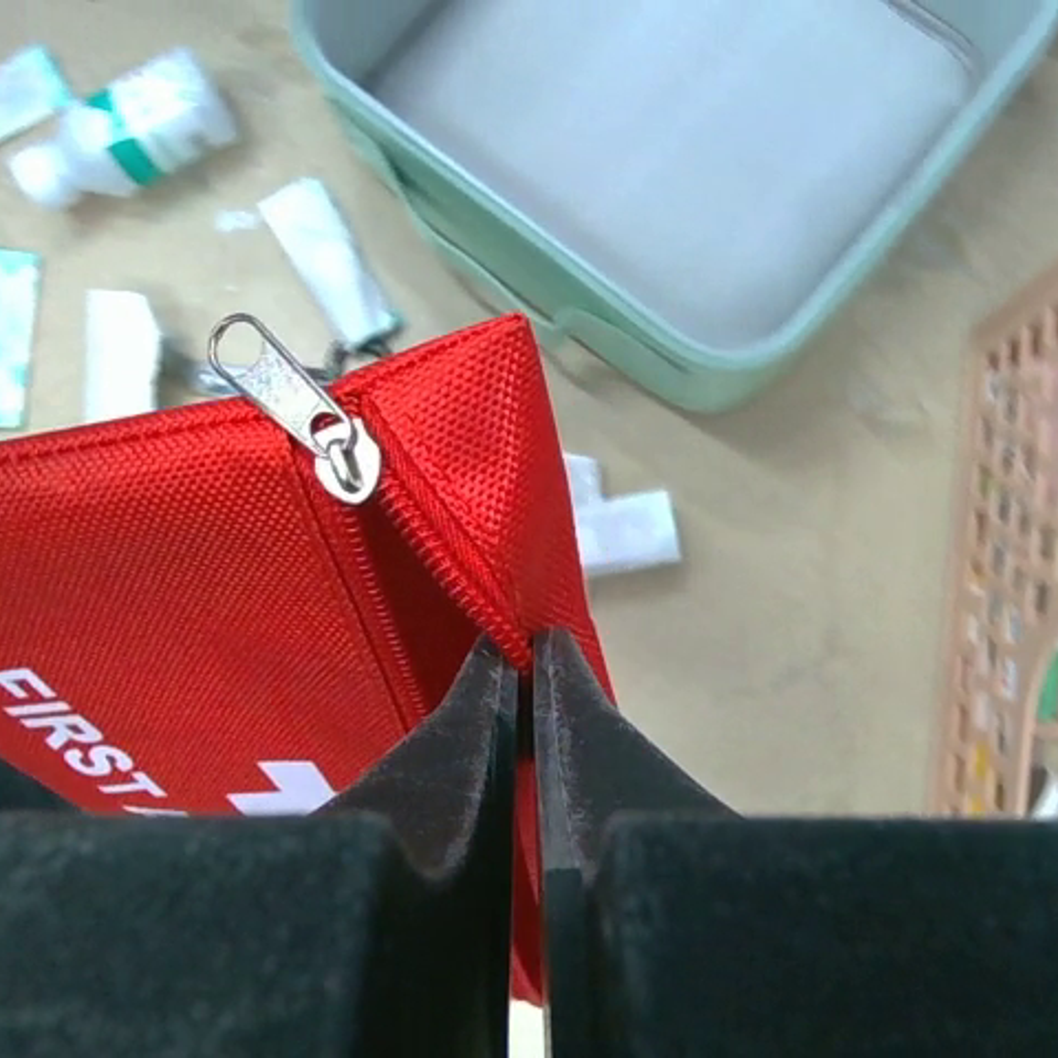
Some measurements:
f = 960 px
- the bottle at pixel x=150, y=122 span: 10.3cm
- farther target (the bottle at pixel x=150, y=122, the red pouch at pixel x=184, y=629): the bottle
